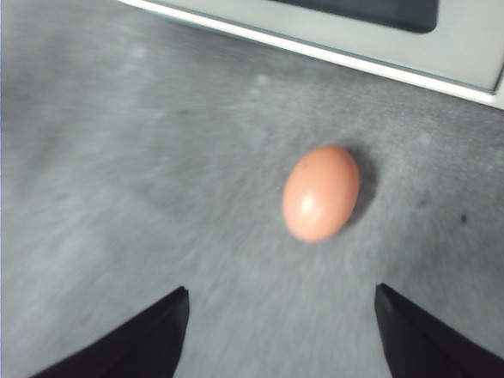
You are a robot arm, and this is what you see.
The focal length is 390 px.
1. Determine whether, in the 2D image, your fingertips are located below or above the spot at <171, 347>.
In the 2D image, the fingertips are above the spot at <171, 347>.
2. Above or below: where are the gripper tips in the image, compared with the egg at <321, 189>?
The gripper tips appear below the egg at <321, 189> in the image.
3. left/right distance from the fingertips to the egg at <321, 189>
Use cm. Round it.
Approximately 2 cm right.
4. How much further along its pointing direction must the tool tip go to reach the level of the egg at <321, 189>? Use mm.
About 103 mm, forward only.
